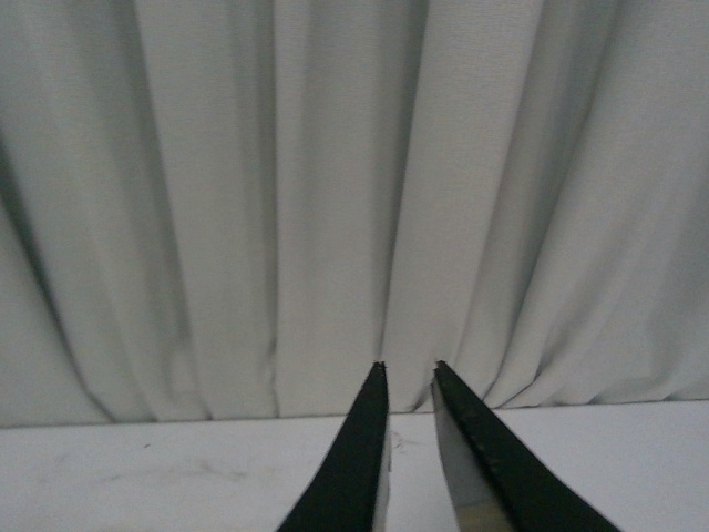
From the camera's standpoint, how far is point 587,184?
1.066 ft

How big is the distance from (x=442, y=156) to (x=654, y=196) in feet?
0.558

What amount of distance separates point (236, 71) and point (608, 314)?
1.199ft

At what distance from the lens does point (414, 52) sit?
29.2 cm

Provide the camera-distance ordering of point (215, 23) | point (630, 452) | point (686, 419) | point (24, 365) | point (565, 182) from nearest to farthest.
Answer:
point (215, 23)
point (565, 182)
point (24, 365)
point (630, 452)
point (686, 419)

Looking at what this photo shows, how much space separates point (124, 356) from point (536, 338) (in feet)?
1.250

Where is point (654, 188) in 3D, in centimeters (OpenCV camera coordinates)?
(22.5, -6.2, 32.8)

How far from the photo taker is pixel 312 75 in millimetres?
283

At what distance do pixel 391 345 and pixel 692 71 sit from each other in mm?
298

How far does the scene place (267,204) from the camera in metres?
0.333

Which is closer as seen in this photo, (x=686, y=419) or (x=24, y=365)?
(x=24, y=365)

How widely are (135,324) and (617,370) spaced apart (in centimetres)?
47.1

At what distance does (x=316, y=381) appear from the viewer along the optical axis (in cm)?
43.5

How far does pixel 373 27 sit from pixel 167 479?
0.416 m

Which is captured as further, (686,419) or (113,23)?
(686,419)

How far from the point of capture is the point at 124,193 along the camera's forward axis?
0.309 metres

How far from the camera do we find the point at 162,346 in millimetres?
392

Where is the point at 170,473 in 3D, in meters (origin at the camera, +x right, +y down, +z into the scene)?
(-0.175, 0.191, 0.414)

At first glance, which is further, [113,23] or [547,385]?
[547,385]

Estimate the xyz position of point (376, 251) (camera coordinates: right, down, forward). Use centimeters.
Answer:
(1.7, -1.7, 36.3)

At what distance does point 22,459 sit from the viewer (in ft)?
1.389

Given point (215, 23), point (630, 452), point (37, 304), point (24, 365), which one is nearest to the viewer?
point (215, 23)

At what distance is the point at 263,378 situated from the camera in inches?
16.78
